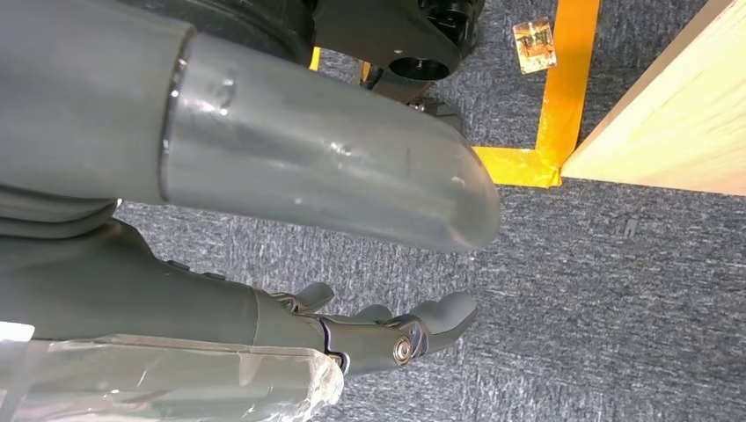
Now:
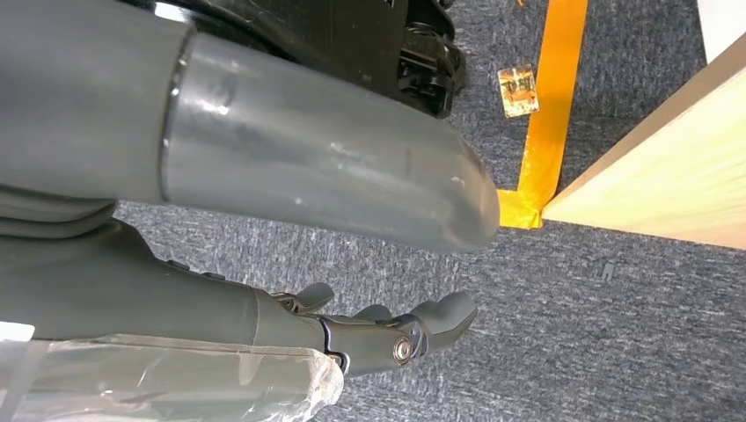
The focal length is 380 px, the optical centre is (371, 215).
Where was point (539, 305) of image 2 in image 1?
[560, 264]
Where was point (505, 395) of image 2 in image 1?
[525, 355]
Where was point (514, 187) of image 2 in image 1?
[531, 146]
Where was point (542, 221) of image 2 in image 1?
[561, 179]
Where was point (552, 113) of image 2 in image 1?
[571, 67]
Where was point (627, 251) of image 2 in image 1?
[651, 206]
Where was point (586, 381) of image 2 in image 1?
[608, 338]
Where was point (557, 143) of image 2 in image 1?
[576, 98]
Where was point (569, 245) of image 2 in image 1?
[590, 202]
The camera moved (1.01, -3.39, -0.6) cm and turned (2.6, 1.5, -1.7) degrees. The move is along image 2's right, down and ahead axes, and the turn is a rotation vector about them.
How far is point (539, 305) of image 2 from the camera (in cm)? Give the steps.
Match in image 1: (560, 264)
Lens distortion: small
With the camera's turn undone = (560, 264) rotated by (-2.6, -1.5, 1.7) degrees = (547, 286)
Parallax in y = 286 - 305 = -19 px
Pixels from centre = 286 - 215 = 71 px
Depth = (focal length * move down - pixels from centre * move ahead) / parallax = (380 * (-3.39) - 71 * (-0.6)) / (-19) = (-1288.2 - (-42.6)) / (-19) = -1245.6 / (-19) = 65.6 cm
